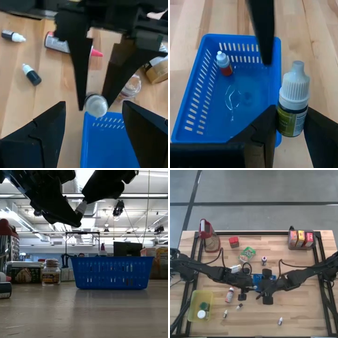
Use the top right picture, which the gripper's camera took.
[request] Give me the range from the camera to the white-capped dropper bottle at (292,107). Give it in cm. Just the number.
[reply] 8.2
